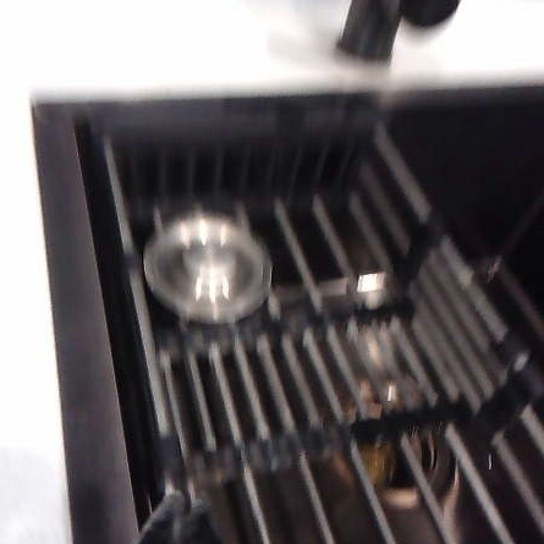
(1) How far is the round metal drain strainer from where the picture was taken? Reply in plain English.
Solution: 14.4 inches, roughly.
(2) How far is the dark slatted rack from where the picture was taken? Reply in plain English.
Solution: 14.1 inches, roughly.
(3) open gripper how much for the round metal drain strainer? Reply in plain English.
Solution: Just about 3.5 inches.
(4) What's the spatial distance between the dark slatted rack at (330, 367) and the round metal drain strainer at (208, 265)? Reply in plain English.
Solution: Straight line: 4.1 inches.
